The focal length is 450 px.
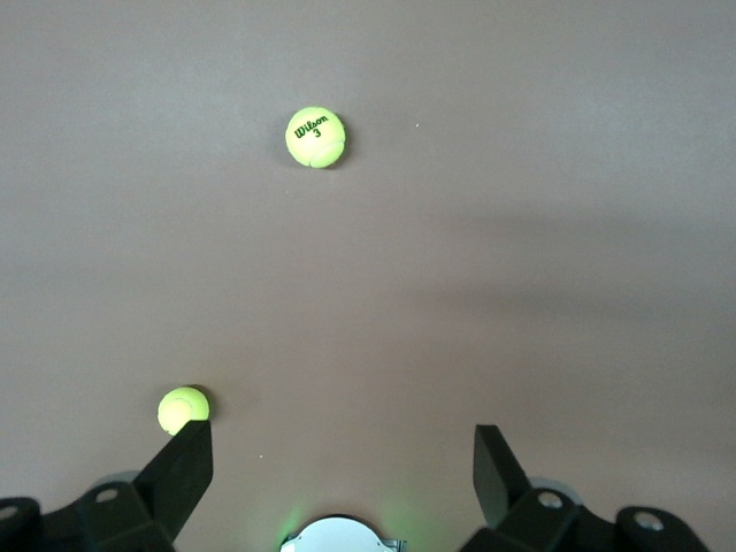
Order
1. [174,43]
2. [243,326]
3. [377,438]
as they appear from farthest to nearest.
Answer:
1. [377,438]
2. [243,326]
3. [174,43]

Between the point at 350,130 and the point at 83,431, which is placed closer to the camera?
the point at 350,130

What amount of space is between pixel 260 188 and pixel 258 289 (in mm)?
136

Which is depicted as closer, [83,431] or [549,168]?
[549,168]

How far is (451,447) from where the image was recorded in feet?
2.18

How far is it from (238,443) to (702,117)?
0.76 metres

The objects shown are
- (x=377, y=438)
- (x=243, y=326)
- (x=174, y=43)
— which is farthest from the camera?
(x=377, y=438)

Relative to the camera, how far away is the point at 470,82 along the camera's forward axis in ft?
1.74

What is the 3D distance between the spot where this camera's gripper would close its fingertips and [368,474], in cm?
56.7

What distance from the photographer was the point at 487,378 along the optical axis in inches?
24.93

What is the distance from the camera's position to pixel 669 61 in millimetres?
521

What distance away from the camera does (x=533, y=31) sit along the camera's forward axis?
0.52 metres

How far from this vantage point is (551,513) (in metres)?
0.10

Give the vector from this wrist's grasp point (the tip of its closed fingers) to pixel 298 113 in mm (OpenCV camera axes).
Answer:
(-73, -252, 339)

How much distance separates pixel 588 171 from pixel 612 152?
0.119 feet

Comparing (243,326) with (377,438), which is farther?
(377,438)

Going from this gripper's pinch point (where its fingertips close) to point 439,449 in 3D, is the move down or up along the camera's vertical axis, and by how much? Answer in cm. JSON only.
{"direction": "down", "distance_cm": 18.9}

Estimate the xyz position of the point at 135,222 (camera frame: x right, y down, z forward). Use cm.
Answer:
(-31.2, -7.7, 58.5)

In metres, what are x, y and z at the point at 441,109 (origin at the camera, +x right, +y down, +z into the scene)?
(0.084, -0.208, 0.540)

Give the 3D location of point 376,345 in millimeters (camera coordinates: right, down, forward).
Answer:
(7, 90, 623)

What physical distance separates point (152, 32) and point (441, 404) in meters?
0.61

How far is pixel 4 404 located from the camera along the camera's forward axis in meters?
0.66

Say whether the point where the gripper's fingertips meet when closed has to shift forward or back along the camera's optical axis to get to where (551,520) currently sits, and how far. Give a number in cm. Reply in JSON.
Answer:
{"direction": "back", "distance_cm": 6.7}

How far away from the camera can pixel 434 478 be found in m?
0.68

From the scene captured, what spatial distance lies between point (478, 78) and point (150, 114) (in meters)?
0.41

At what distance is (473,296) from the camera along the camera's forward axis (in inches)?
23.68

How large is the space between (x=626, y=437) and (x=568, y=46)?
54.4 centimetres
